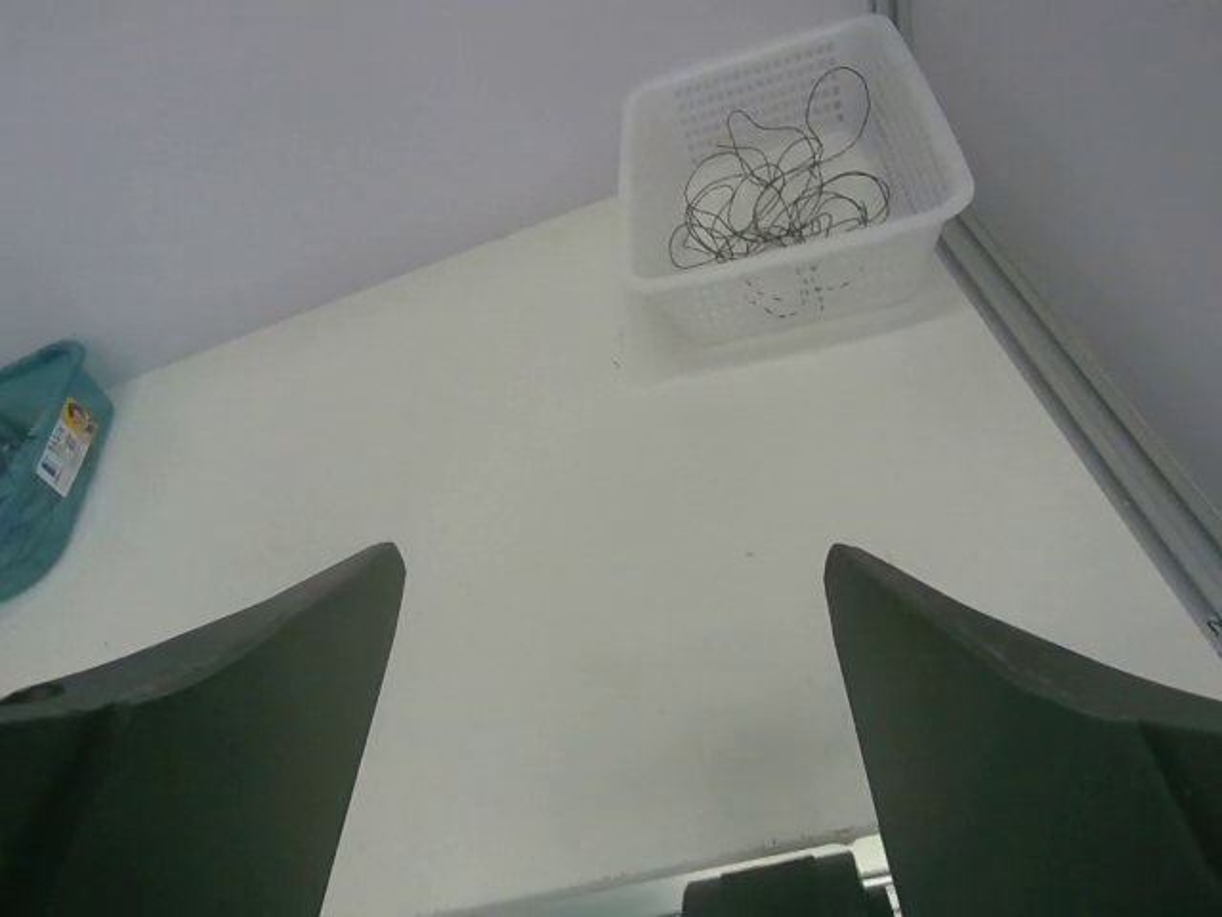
- check: width of the white basket < 57 centimeters? Return JSON.
- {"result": true}
- The white basket — depth in centimeters? Return JSON.
- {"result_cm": 59.7}
